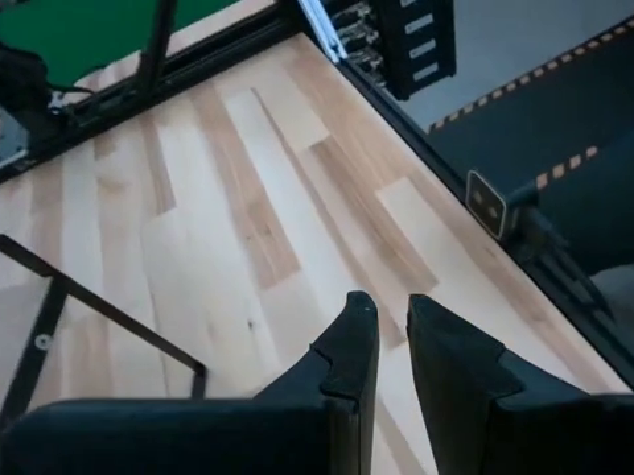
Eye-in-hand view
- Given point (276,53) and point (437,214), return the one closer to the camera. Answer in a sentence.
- Point (437,214) is nearer.
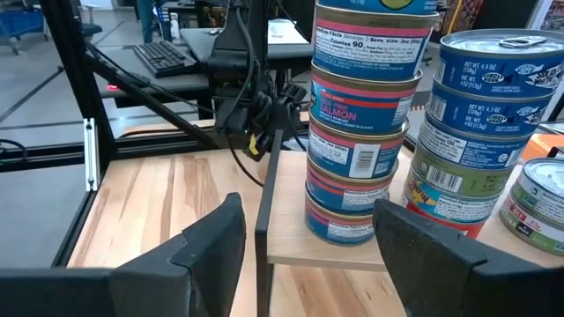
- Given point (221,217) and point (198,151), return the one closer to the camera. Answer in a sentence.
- Point (221,217) is nearer.
